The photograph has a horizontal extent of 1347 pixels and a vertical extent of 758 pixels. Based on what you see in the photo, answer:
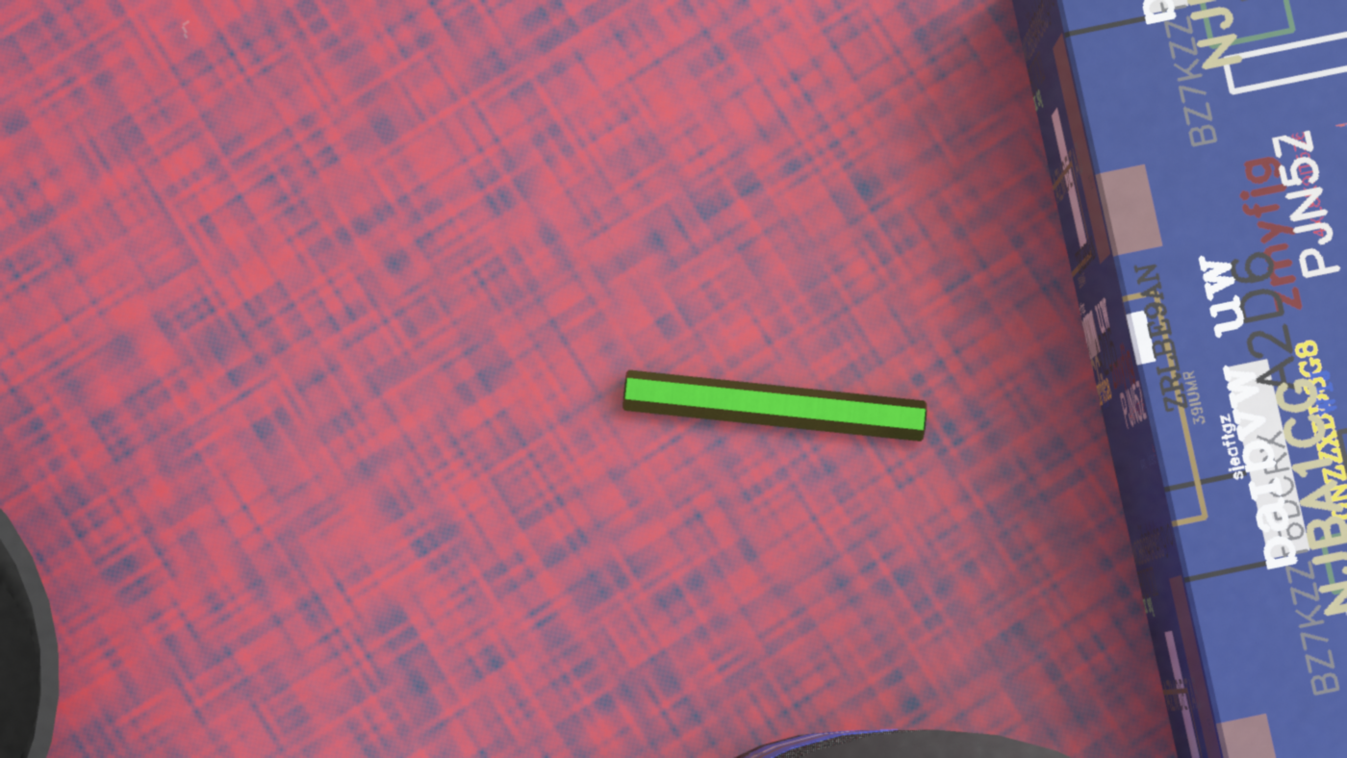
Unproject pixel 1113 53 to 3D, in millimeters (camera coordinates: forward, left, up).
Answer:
(636, -77, 57)

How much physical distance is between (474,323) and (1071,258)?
114 millimetres

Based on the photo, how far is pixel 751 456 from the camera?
2.255 ft

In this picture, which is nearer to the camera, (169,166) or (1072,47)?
(1072,47)

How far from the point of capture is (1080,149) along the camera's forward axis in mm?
647

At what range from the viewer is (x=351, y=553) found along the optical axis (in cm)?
68.5

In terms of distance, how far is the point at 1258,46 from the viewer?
637 millimetres

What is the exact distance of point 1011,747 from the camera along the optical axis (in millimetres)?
449

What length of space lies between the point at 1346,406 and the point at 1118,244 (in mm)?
49

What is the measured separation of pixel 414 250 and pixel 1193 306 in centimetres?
15.3

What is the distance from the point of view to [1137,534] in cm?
67.3

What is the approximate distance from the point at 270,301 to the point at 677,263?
78mm

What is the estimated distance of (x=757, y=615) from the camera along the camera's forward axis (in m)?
0.684

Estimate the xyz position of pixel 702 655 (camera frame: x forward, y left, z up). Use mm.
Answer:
(684, -6, -52)

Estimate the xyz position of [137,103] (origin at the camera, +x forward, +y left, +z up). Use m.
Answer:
(0.693, 0.103, 0.053)

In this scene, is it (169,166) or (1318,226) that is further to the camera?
(169,166)

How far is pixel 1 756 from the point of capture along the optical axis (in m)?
0.677

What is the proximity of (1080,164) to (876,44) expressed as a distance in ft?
0.206

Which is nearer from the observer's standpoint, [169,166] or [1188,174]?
[1188,174]

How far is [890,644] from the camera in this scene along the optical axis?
2.244 ft

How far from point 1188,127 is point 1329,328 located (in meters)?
0.043
